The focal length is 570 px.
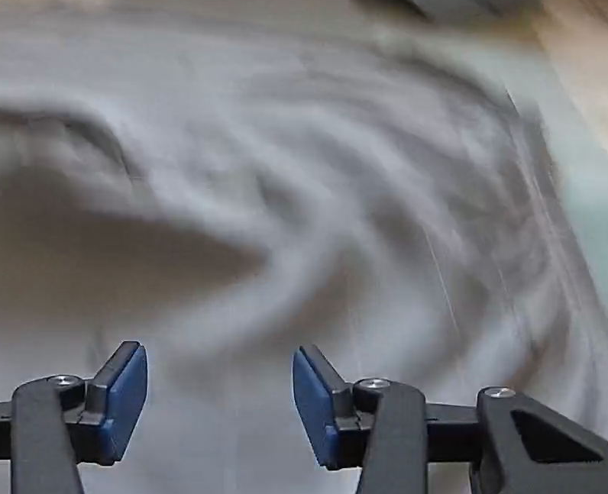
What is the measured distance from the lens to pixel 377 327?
230 mm

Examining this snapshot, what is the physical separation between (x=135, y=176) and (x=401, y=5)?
369 millimetres

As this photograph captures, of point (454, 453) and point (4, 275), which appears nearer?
point (454, 453)

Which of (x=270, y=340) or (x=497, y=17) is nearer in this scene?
(x=270, y=340)

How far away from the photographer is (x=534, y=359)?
22.4cm

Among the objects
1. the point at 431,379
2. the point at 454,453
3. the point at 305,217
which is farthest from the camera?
the point at 305,217

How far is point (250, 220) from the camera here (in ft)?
0.860

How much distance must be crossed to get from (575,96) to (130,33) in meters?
0.366

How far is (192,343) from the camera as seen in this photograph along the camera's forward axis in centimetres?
21.3

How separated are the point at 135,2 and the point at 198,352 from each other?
36.7 cm

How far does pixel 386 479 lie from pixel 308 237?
193 millimetres

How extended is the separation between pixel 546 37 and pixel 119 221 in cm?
48.0

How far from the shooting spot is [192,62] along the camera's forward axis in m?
0.372

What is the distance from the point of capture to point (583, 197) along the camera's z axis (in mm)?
319

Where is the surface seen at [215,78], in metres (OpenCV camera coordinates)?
(-0.056, -0.110, 0.358)

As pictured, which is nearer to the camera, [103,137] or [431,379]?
[431,379]

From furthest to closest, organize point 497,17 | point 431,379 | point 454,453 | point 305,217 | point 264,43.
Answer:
1. point 497,17
2. point 264,43
3. point 305,217
4. point 431,379
5. point 454,453

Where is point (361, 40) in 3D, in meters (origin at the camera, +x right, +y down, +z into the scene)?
(0.050, -0.166, 0.438)

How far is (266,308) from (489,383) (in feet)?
0.316

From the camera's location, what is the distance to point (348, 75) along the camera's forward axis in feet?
1.263

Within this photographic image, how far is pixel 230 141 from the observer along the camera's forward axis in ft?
0.997

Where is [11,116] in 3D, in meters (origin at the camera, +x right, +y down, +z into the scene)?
(-0.177, -0.080, 0.308)

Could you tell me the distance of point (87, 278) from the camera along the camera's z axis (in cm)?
22.4
